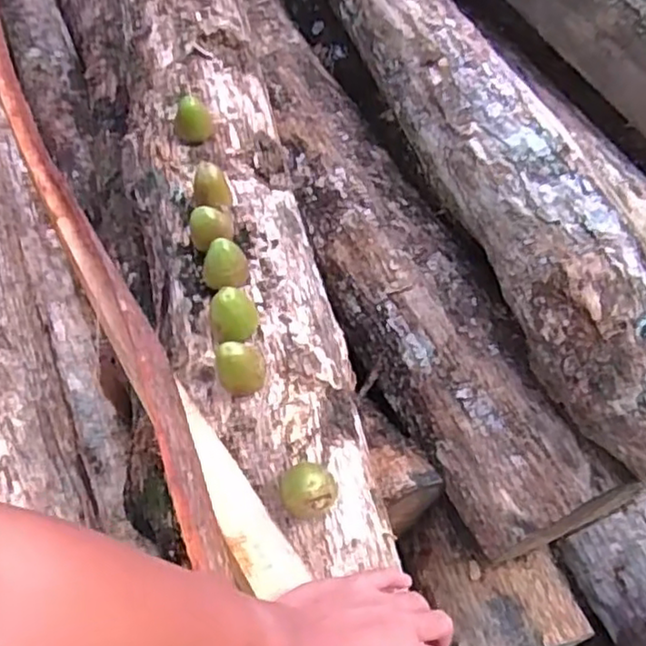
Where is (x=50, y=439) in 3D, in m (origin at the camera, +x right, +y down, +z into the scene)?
(-0.330, 0.141, 0.808)

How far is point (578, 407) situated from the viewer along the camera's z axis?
24.69 inches

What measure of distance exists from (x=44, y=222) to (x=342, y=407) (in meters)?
0.638

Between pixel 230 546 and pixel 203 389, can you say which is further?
pixel 203 389

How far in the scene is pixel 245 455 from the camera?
0.606m

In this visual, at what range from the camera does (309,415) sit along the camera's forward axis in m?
0.610

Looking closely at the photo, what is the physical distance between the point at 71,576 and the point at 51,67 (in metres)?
1.147

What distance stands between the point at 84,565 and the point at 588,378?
0.469 m

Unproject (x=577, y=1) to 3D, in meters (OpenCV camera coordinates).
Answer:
(0.338, -0.427, 0.898)

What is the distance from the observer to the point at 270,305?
0.676 meters

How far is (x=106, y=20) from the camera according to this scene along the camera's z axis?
109.7 centimetres

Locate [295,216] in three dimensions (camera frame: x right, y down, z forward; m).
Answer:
(-0.031, -0.123, 0.776)

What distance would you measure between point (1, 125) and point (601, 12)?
3.054 feet

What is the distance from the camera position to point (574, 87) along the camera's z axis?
1033 millimetres

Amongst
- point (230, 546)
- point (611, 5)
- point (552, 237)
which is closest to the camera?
point (230, 546)

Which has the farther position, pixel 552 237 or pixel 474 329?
pixel 474 329

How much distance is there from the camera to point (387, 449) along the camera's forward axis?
760 millimetres

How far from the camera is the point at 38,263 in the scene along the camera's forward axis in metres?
0.985

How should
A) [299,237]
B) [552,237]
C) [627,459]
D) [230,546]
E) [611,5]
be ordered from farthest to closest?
1. [611,5]
2. [299,237]
3. [552,237]
4. [627,459]
5. [230,546]

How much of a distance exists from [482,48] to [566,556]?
70.2cm

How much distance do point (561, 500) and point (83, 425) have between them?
22.86 inches

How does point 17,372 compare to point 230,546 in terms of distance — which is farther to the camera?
point 17,372

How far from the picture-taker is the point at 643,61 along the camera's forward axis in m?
0.840
